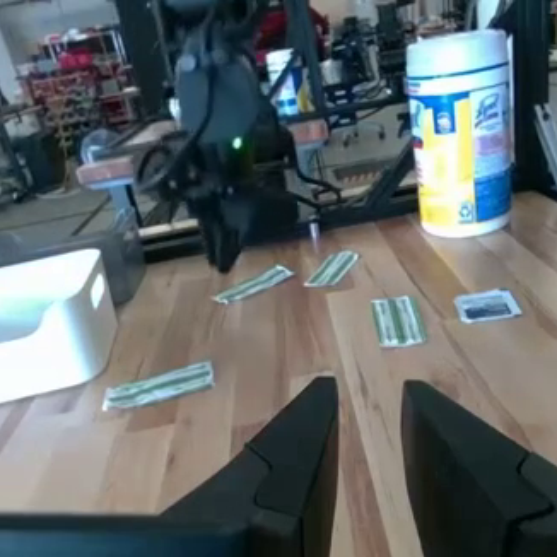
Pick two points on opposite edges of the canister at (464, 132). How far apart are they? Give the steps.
Real size ≈ 10.6 cm
Edge pixels: (414, 135), (511, 131)
Size in the image = √((511 - 414)² + (135 - 131)²) = 97 px
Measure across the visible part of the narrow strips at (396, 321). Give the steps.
Real size ≈ 4.1 cm
Edge pixels: (376, 325), (421, 317)
Size in the image = √((421 - 376)² + (325 - 317)²) = 46 px
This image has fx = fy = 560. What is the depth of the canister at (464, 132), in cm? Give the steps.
Distance from the camera = focal length × real size / size in the image = 560 × 10.6 / 97 = 61.2 cm
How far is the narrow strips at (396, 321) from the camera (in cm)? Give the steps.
Distance from the camera = focal length × real size / size in the image = 560 × 4.1 / 46 = 49.9 cm
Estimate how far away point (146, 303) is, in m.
0.625
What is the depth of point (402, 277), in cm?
57.3
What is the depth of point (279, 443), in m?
0.076
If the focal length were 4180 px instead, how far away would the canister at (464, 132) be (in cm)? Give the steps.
Distance from the camera = focal length × real size / size in the image = 4180 × 10.6 / 97 = 456.8 cm
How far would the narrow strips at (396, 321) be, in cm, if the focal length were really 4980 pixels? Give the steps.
Distance from the camera = focal length × real size / size in the image = 4980 × 4.1 / 46 = 443.9 cm
